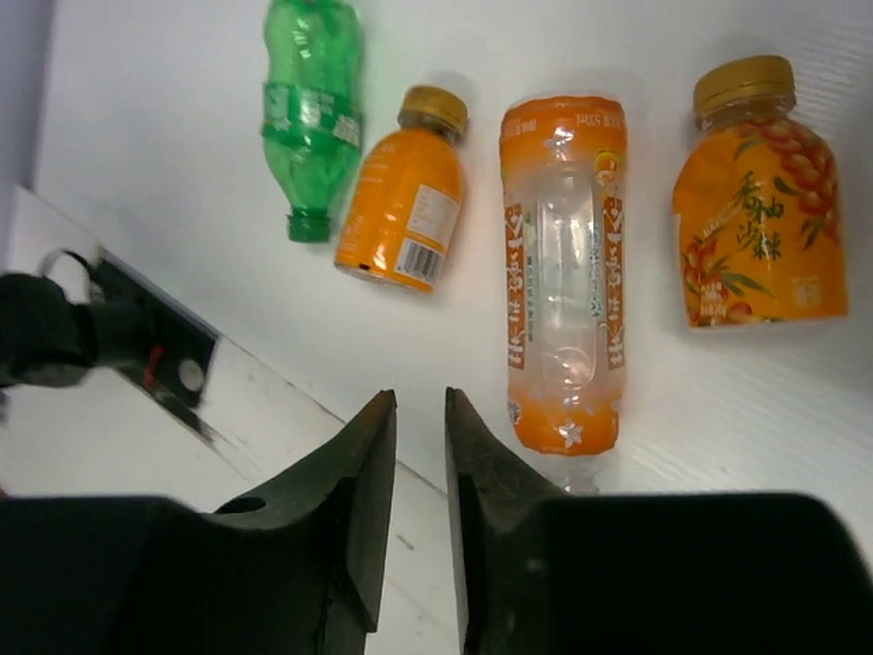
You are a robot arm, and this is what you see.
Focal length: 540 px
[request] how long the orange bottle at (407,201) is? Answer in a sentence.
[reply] The overall length of the orange bottle at (407,201) works out to 0.118 m.
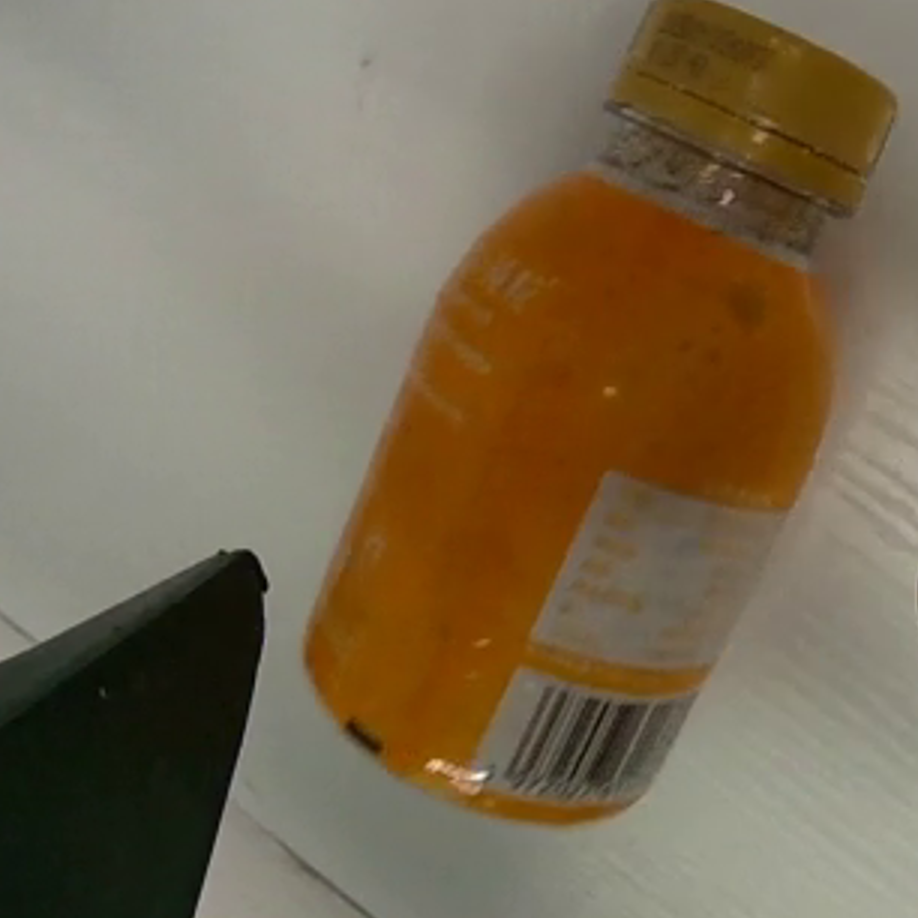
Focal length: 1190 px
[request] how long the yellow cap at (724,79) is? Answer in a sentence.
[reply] The overall length of the yellow cap at (724,79) works out to 0.039 m.
